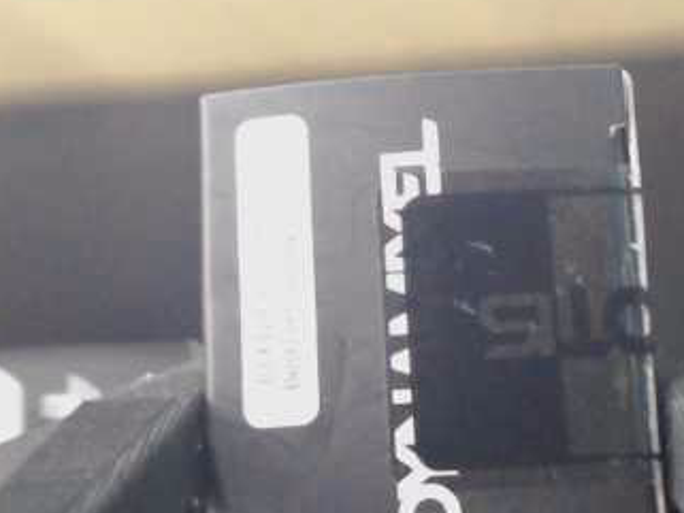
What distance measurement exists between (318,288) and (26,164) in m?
0.231

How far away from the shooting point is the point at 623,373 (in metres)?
0.135

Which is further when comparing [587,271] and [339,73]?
[339,73]

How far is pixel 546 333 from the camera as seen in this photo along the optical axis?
137 millimetres

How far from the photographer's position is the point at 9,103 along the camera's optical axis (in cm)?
35.1

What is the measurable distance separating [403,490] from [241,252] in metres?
0.030

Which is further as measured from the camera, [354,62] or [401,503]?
[354,62]

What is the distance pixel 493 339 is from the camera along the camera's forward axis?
0.137 m

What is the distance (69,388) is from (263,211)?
141 millimetres

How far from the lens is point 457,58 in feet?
1.115

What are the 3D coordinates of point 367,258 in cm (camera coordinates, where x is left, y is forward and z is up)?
(-0.3, 14.2, 0.0)

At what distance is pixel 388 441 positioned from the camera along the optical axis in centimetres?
13.5

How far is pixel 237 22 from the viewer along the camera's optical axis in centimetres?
32.0

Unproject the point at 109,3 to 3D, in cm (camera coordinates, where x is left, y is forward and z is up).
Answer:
(5.1, 31.1, 5.6)

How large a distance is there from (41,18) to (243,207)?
186 millimetres

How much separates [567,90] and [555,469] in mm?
40

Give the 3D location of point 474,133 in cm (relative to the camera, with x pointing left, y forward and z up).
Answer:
(-1.4, 14.5, 1.3)

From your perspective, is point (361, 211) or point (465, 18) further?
point (465, 18)

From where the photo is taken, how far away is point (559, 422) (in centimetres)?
13.4

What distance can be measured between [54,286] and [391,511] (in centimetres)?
22.5

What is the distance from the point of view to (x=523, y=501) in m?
0.131
